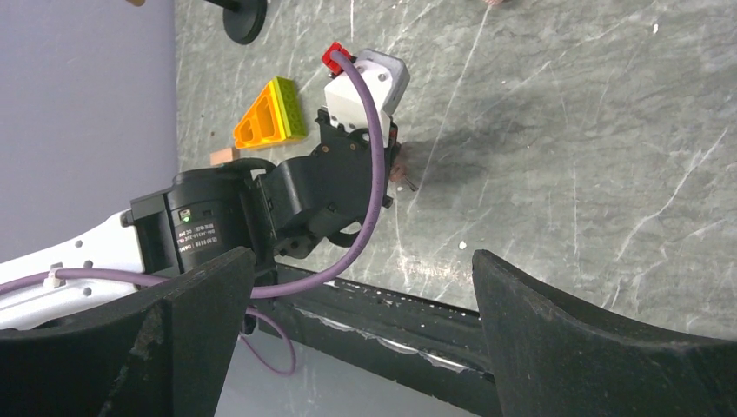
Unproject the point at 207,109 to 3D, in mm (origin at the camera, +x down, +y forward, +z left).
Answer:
(-194, 745, 333)

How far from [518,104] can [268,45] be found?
432mm

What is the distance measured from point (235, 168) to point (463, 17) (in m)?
0.30

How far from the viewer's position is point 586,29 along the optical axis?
34.6 cm

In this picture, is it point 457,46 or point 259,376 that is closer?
point 457,46

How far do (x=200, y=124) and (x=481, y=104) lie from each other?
0.59 metres

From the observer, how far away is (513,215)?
39.6cm

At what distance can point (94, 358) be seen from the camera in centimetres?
6.5

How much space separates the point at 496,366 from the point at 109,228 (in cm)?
26.8

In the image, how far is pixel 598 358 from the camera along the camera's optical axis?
0.208 ft

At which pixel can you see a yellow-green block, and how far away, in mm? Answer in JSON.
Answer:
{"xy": [288, 109], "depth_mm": 565}

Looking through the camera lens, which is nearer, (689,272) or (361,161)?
(361,161)

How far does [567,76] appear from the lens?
0.36 m

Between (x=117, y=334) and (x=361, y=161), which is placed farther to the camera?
(x=361, y=161)

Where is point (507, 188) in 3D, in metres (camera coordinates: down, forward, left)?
(-0.020, 0.398, -0.140)

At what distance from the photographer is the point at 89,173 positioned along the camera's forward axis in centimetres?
73.6

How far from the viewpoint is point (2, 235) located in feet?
2.11

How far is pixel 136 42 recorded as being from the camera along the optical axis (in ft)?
2.58
